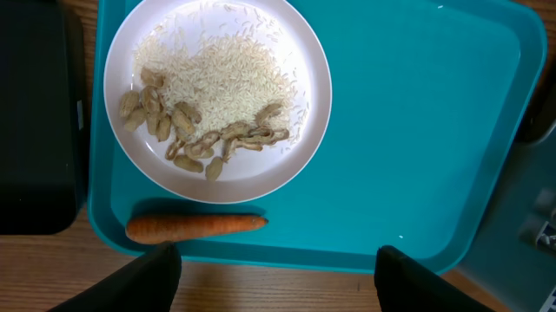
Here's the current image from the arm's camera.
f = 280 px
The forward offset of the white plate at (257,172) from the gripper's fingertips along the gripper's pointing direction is 16.8 cm.
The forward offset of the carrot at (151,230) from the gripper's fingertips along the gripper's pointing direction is 12.6 cm.
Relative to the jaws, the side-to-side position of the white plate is 2.0 cm to the left.
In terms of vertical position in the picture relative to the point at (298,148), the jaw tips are further down.
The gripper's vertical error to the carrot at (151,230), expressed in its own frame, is 9.8 cm down.
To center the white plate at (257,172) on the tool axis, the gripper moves 2.0 cm to the left and 6.2 cm down.
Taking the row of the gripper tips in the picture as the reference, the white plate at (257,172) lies above it.
